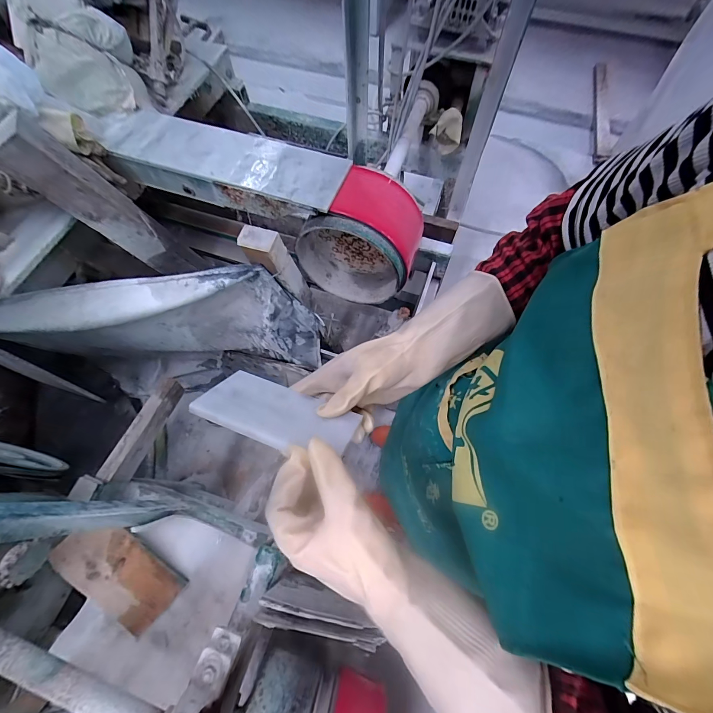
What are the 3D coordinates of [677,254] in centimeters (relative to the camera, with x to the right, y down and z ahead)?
(16.3, -5.1, 16.2)

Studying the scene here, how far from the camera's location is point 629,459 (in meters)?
0.167

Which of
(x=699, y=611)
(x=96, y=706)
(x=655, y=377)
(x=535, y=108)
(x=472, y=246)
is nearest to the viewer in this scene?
(x=699, y=611)

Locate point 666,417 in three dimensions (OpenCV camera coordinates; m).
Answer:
(0.157, 0.031, 0.160)

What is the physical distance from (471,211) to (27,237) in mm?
1544

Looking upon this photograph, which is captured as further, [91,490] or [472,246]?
[472,246]

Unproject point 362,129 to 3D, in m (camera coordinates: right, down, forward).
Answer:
(0.019, -0.710, 1.022)

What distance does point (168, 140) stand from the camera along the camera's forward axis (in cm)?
72.8

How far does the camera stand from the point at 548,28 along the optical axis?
1.791 metres

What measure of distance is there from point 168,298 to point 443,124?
897mm

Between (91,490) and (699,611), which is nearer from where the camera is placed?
(699,611)

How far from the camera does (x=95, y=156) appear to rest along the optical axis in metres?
0.718

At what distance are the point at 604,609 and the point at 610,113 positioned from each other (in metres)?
2.464

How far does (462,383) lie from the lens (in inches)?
14.05

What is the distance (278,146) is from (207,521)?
857 millimetres

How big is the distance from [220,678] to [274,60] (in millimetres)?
2941

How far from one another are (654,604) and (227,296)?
2.727 feet

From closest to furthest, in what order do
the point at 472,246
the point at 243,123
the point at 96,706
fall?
the point at 96,706 → the point at 243,123 → the point at 472,246

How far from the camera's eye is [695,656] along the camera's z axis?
0.127m

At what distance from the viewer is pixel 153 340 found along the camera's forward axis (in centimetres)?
89.7

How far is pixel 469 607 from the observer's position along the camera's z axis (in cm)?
23.6

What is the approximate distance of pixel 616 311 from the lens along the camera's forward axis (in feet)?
0.588
